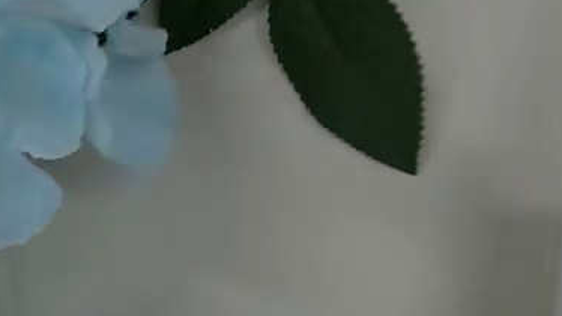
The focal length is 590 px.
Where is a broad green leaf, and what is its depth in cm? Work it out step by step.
Pixel: (347, 51)
Endpoints: (303, 99), (409, 33)
Size in pixels = sqrt((409 - 303)**2 + (99 - 33)**2) = 125 px
Physical size ~ 4.0 cm
Depth = focal length * physical size / size in pixels = 590 * 4.0 / 125 = 18.9 cm
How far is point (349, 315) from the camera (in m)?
0.183
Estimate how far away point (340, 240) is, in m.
0.186
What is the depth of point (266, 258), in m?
0.189
